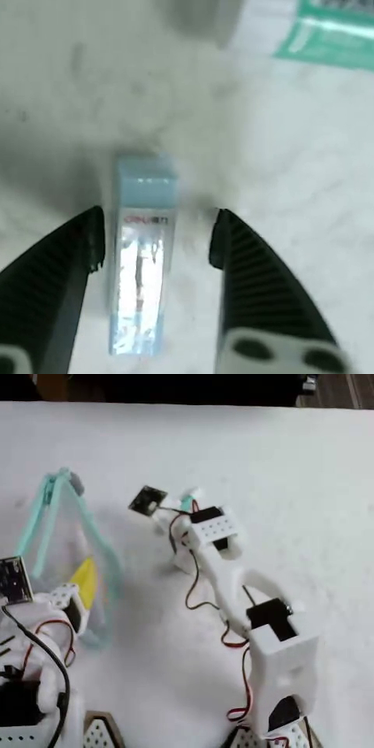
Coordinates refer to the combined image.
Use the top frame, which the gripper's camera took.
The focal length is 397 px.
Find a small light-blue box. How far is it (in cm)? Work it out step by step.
Pixel: (141, 252)
Edge pixels: (139, 355), (146, 154)
Apparent size = sqrt((146 - 139)^2 + (355 - 154)^2) = 201 px
True size ≈ 6.7 cm
Distance = focal length * true size / apparent size = 397 * 6.7 / 201 = 13.2 cm
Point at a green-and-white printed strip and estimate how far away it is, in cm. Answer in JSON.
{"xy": [353, 12], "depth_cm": 10.4}
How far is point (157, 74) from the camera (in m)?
0.119
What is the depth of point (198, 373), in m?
0.156
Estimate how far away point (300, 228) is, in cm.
14.1
